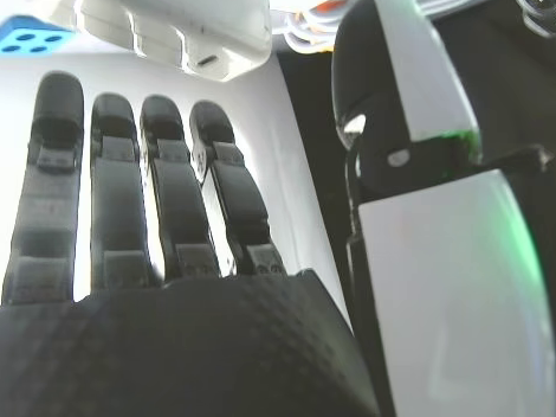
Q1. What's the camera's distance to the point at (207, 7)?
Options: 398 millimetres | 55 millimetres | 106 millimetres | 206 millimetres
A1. 106 millimetres

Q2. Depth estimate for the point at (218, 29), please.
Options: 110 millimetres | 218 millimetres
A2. 110 millimetres

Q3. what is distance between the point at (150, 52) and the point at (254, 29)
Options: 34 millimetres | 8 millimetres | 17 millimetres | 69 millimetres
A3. 34 millimetres

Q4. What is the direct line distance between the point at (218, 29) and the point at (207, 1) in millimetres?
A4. 8 millimetres.

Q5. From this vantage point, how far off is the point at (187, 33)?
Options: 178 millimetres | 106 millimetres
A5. 106 millimetres

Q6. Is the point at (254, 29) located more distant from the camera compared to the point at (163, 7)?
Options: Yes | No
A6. Yes

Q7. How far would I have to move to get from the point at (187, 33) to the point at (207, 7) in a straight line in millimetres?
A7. 10 millimetres.

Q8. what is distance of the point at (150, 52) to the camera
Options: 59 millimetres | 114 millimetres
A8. 114 millimetres

